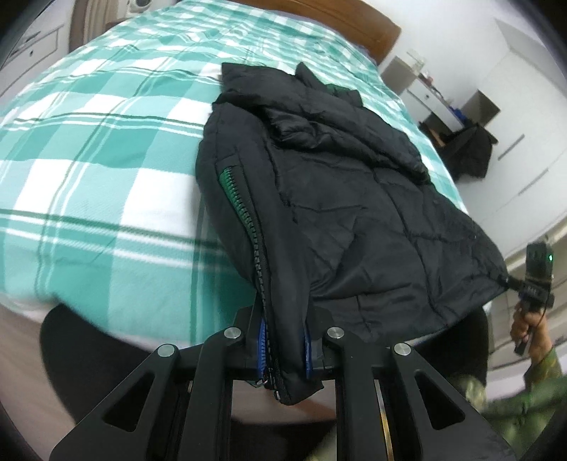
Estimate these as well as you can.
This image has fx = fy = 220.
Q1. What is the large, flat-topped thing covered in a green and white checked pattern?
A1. It is a bed with a checked cover.

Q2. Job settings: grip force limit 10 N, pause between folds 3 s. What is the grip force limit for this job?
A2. 10 N

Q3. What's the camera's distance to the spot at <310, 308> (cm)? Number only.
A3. 9.2

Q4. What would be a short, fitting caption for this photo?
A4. Handling a dark garment on a bed

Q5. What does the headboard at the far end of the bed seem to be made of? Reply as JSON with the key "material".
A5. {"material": "wood"}

